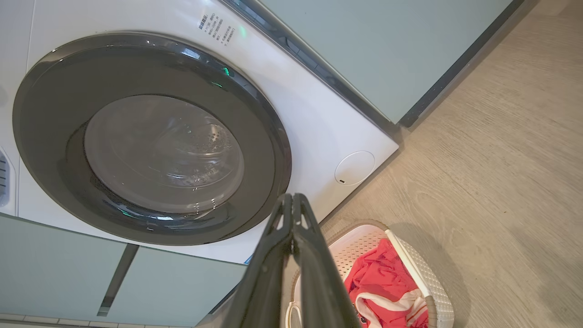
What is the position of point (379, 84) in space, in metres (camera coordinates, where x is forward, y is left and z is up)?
(0.473, -0.188, 0.163)

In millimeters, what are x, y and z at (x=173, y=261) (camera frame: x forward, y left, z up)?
(675, 354, -303)

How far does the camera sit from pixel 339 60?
0.43 meters

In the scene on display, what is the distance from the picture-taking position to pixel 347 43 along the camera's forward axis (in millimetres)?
412

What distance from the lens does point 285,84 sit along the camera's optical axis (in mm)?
419

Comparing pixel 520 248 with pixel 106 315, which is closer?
pixel 520 248

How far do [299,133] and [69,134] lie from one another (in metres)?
0.43

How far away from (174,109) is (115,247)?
43.8cm

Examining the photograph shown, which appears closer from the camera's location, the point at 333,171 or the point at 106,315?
the point at 333,171

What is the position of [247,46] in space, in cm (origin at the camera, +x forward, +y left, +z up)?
(37.1, 7.2, 19.2)

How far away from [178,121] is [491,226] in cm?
61.7

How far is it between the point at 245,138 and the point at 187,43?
0.18 meters

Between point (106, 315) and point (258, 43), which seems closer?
point (258, 43)

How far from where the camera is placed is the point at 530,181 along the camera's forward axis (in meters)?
0.37

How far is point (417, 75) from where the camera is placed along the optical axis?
0.48 metres

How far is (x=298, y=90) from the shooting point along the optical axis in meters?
0.43

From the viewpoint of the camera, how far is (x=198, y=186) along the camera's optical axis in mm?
551

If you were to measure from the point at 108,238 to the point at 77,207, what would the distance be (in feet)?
0.45

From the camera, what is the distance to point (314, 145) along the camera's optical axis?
0.51 metres

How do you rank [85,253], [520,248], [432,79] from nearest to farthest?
[520,248] → [432,79] → [85,253]

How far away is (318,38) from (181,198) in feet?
1.55

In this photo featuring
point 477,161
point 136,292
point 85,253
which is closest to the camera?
point 477,161

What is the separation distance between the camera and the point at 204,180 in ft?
1.79
